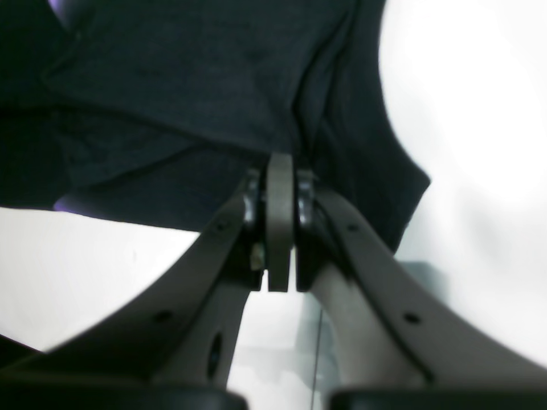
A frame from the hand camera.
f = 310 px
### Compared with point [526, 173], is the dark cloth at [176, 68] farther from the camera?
yes

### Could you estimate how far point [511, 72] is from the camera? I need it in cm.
about 15 centimetres

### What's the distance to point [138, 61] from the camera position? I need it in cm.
about 23 centimetres

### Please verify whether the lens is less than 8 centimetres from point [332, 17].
no

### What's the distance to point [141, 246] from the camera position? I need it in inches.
about 10 inches

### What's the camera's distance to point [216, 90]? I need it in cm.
about 21 centimetres

